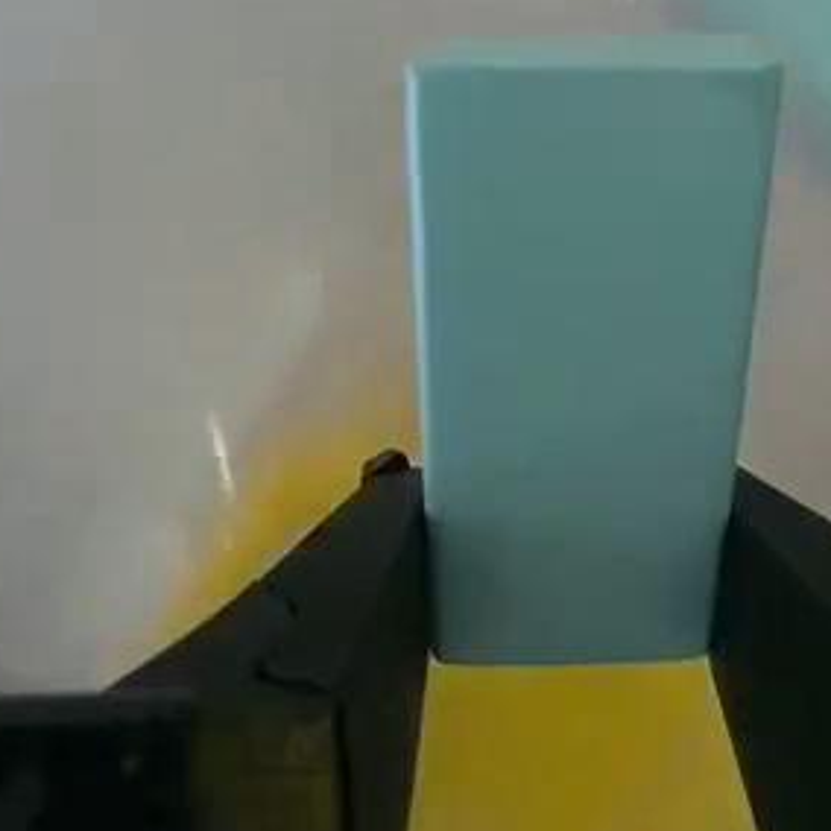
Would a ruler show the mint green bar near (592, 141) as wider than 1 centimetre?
Yes.
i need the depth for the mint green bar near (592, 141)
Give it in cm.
The camera is 7.4 centimetres from the mint green bar near (592, 141).
